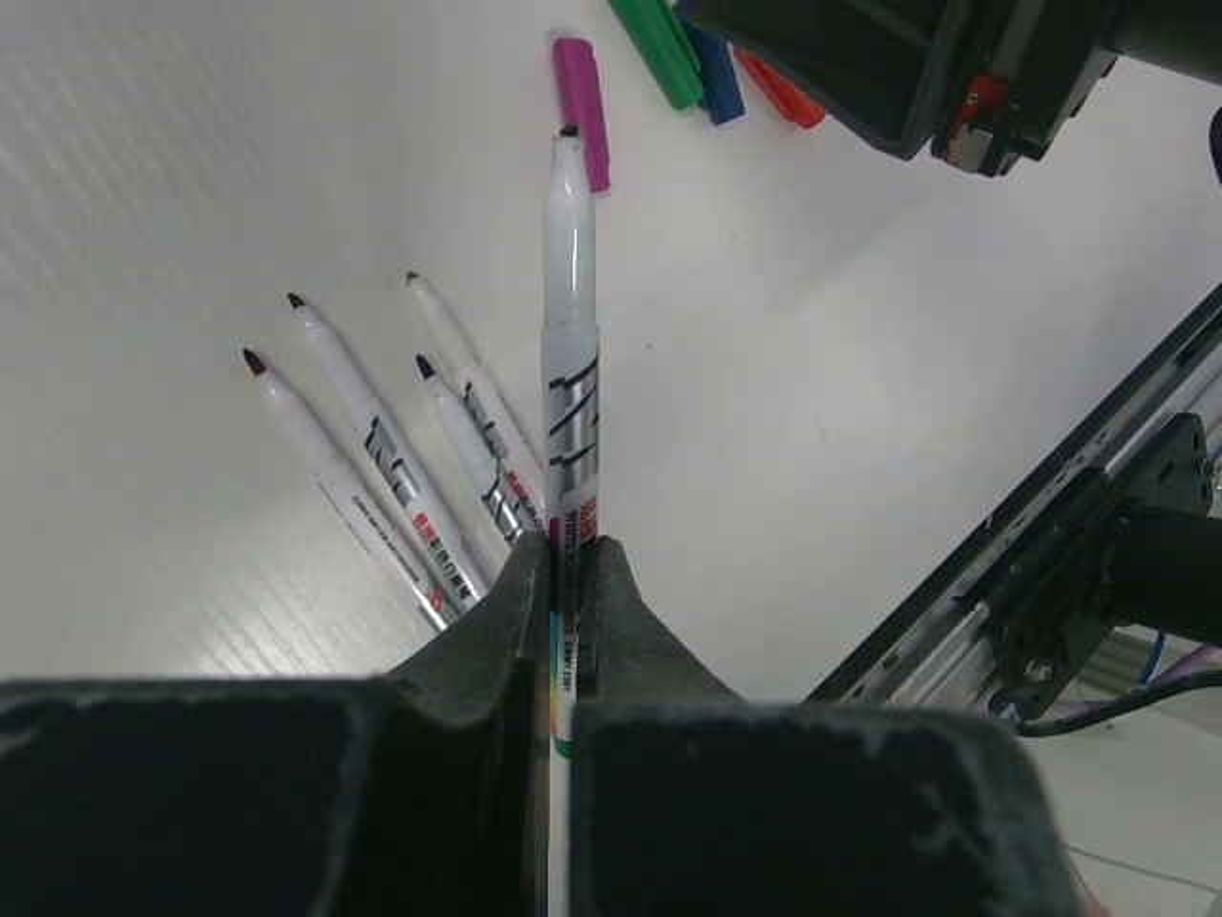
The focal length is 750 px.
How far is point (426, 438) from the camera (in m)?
0.213
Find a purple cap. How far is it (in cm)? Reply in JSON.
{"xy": [569, 52], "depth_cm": 21.2}
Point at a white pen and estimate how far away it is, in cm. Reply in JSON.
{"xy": [384, 440], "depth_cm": 20.3}
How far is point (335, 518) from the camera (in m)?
0.204
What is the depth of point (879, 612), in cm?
32.5
